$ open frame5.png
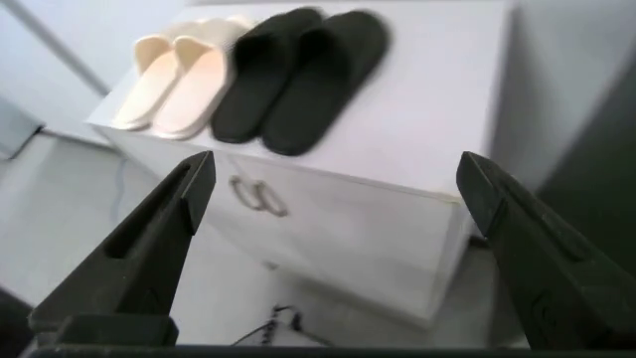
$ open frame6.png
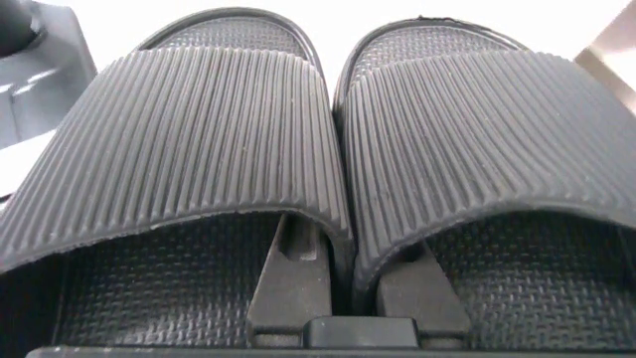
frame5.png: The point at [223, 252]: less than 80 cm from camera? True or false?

false

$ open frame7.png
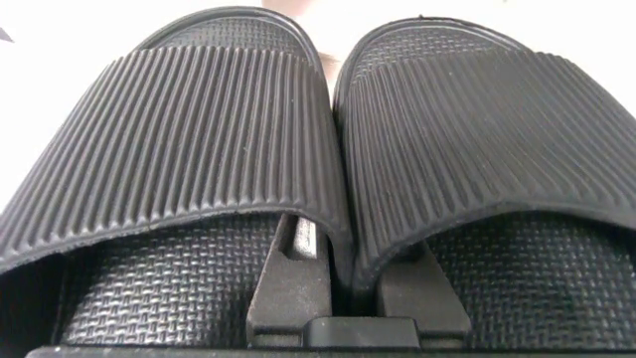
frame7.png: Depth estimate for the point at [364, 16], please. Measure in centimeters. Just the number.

38.0

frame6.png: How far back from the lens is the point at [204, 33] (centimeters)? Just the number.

12.6

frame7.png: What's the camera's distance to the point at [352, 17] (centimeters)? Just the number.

37.8

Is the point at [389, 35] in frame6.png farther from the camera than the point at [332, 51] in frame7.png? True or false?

false

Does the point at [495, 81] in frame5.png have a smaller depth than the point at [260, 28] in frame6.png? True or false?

false

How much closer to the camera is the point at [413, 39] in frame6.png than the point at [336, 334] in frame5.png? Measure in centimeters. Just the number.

89.4

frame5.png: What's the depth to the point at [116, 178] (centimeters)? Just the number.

143.5

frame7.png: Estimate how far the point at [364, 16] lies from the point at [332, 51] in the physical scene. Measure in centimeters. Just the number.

7.0

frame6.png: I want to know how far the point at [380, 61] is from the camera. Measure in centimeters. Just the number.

12.4

